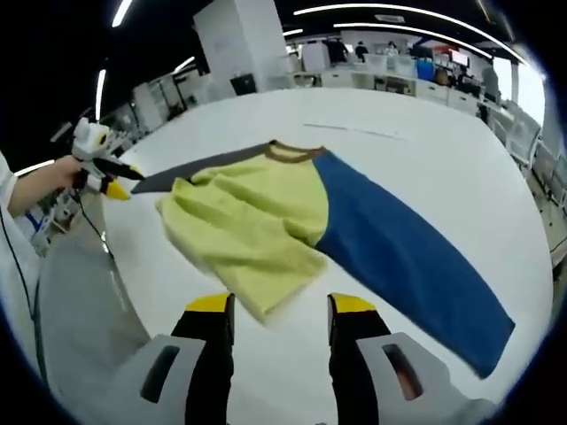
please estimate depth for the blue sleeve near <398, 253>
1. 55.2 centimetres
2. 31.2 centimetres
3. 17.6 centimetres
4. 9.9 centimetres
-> 3
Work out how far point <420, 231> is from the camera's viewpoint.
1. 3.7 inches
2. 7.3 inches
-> 2
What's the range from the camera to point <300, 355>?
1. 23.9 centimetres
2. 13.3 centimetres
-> 2
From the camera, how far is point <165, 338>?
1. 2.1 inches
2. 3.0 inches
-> 1
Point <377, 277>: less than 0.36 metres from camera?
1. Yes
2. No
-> 1
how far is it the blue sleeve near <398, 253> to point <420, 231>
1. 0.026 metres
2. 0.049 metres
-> 2
